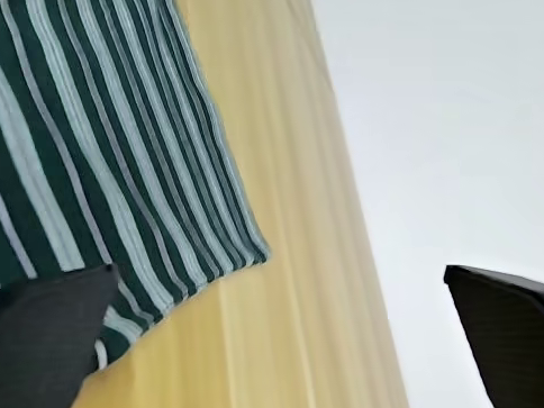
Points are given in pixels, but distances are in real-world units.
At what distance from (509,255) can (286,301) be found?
44.0cm

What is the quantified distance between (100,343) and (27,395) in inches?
4.06

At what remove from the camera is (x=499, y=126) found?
0.648 meters

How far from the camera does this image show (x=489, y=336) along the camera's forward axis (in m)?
0.079

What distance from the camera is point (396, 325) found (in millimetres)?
616

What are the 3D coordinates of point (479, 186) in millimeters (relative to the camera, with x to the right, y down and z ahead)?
(362, -29, 631)

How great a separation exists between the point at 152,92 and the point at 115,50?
1.33 inches

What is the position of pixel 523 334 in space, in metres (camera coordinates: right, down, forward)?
(0.051, 0.026, 0.069)

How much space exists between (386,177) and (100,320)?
68.9 cm

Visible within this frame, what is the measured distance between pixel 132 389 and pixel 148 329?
0.032 metres

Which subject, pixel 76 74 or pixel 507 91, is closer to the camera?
pixel 76 74

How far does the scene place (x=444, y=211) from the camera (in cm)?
64.2

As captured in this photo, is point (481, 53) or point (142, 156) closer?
point (142, 156)

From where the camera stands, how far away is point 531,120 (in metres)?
0.627

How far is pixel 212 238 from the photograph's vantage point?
0.268 metres

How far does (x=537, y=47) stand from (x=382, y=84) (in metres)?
0.262

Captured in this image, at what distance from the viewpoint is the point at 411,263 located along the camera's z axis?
63.9cm

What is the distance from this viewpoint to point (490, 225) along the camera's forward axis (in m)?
0.602

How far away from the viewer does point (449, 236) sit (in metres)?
0.625

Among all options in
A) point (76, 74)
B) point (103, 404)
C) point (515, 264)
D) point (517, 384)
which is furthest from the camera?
point (515, 264)

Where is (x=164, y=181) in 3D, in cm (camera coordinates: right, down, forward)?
(-7.5, -1.5, 23.7)

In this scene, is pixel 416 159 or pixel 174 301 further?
pixel 416 159

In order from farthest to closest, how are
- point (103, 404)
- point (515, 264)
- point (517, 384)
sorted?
point (515, 264) > point (103, 404) > point (517, 384)
